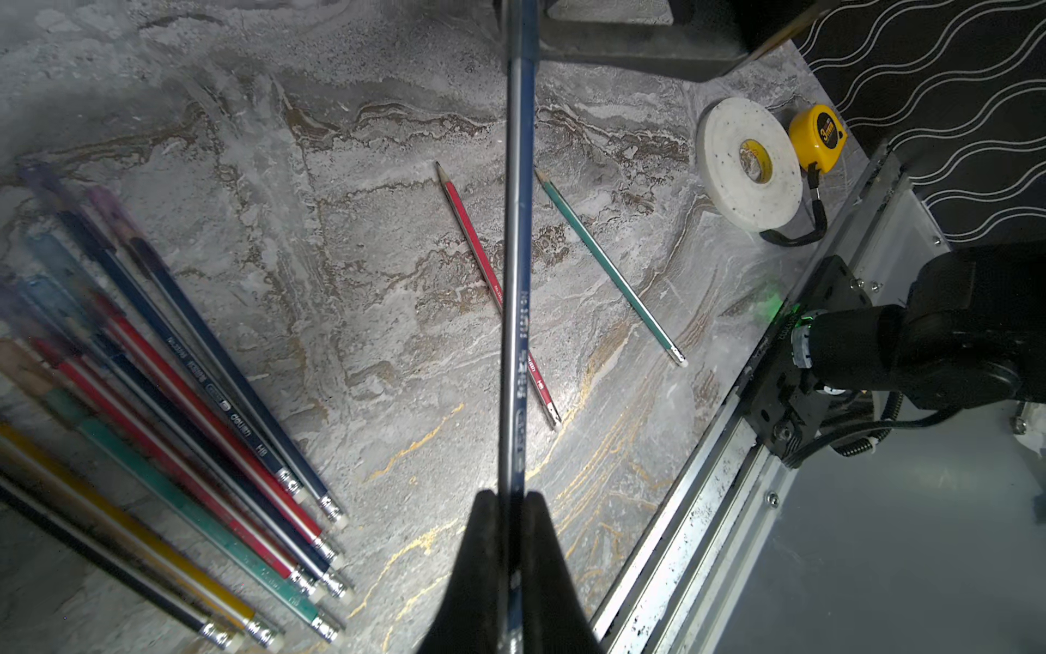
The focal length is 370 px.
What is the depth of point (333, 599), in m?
0.188
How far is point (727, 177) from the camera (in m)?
0.322
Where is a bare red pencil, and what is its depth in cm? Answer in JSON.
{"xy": [444, 180], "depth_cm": 24.2}
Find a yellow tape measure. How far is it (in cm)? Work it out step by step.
Pixel: (815, 132)
Edge pixels: (802, 113), (833, 166)
Apparent size = √((833 − 802)² + (166 − 113)²) = 61 px
True size ≈ 5.7 cm
Distance = focal length × true size / apparent size = 370 × 5.7 / 61 = 34.6 cm
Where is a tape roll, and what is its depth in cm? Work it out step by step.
Pixel: (746, 162)
Edge pixels: (722, 100), (773, 228)
Apparent size = √((773 − 722)² + (228 − 100)²) = 138 px
True size ≈ 12.0 cm
Distance = focal length × true size / apparent size = 370 × 12.0 / 138 = 32.2 cm
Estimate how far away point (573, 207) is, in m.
0.275
